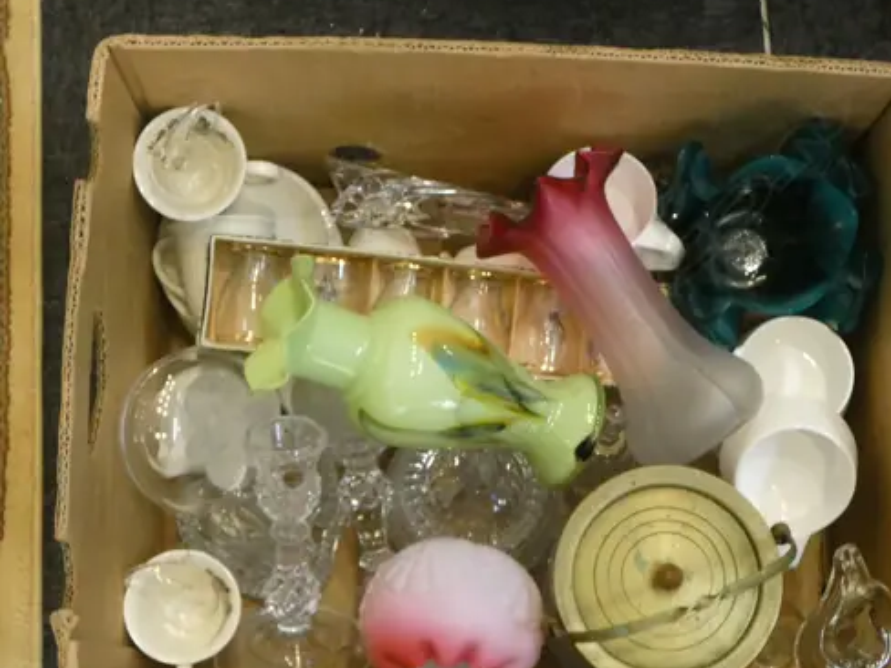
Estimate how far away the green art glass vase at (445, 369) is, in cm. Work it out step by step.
Edges: (259, 312), (594, 448)
True size ≈ 22.0 cm
Size in the image = √((594 - 259)² + (448 - 312)²) = 362 px
Focal length ≈ 1540 px
Depth = focal length · true size / size in the image = 1540 · 22.0 / 362 = 93.6 cm
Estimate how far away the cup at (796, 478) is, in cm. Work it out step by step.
Edges: (750, 419), (843, 512)
True size ≈ 8.9 cm
Size in the image = √((843 - 750)² + (512 - 419)²) = 132 px
Depth = focal length · true size / size in the image = 1540 · 8.9 / 132 = 103.8 cm
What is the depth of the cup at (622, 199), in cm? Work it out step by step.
Edges: (563, 156), (678, 266)
True size ≈ 11.4 cm
Size in the image = √((678 - 563)² + (266 - 156)²) = 159 px
Depth = focal length · true size / size in the image = 1540 · 11.4 / 159 = 110.4 cm
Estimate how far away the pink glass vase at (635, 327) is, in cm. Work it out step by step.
Edges: (537, 179), (731, 435)
True size ≈ 19.8 cm
Size in the image = √((731 - 537)² + (435 - 179)²) = 321 px
Depth = focal length · true size / size in the image = 1540 · 19.8 / 321 = 95.0 cm
